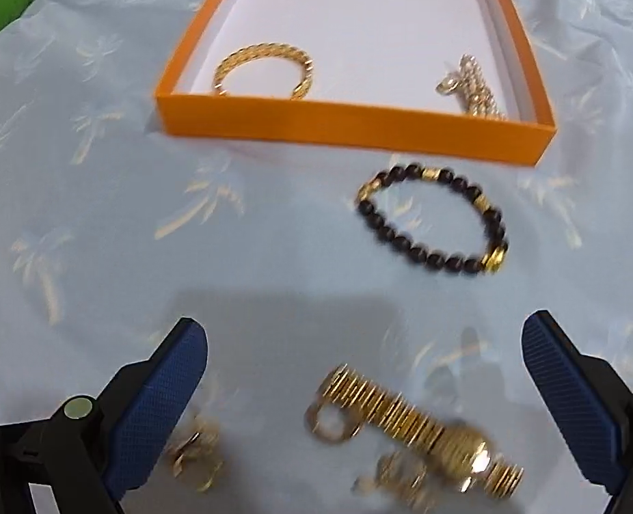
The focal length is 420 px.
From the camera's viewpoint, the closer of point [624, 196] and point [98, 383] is point [98, 383].
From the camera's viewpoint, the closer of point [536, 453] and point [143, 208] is point [536, 453].
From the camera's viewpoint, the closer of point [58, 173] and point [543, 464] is point [543, 464].
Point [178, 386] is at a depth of 10.0 cm.
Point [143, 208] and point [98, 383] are 8.4 cm apart.
